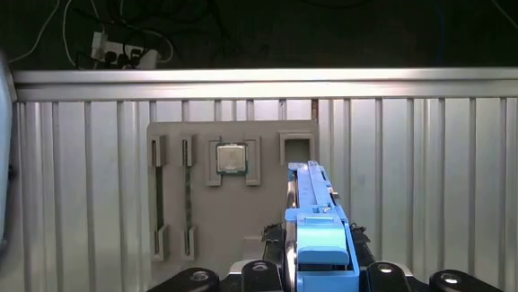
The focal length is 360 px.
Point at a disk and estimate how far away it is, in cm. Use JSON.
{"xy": [313, 197], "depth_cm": 16.4}
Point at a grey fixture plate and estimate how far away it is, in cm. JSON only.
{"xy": [224, 219], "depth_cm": 42.8}
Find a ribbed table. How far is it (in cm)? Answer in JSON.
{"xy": [449, 184], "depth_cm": 44.5}
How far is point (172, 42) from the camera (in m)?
1.255
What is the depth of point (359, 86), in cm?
44.0
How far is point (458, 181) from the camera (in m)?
0.446
